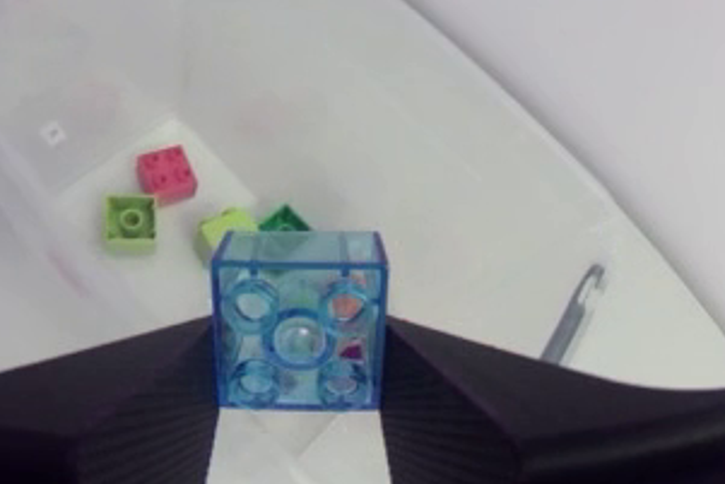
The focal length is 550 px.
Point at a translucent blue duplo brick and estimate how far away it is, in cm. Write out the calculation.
Position in the image: (297, 321)
Edges: (298, 232), (298, 410)
Apparent size = 410 - 232 = 178 px
True size ~ 3.3 cm
Distance = focal length * true size / apparent size = 550 * 3.3 / 178 = 10.2 cm
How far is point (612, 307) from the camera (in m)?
0.42
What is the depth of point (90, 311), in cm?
30.7
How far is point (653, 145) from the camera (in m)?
0.45
